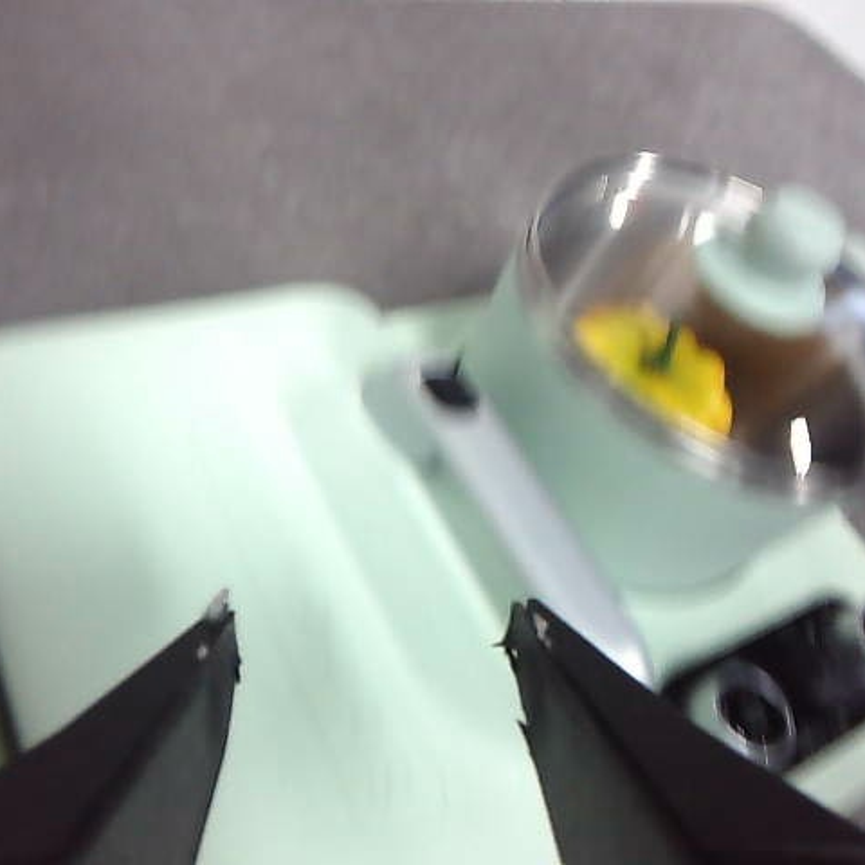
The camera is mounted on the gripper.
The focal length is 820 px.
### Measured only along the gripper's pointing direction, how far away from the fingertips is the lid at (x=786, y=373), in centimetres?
21.2 cm ahead.

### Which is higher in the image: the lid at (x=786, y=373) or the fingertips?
The lid at (x=786, y=373) is higher in the image.

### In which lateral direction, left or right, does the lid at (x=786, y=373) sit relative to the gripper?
The lid at (x=786, y=373)? right.

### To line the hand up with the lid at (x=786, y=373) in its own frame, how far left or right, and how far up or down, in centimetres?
Go 16.3 cm right and 2.2 cm down.

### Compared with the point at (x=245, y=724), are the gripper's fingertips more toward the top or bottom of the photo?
The gripper's fingertips are nearer the top of the photo than the point at (x=245, y=724).

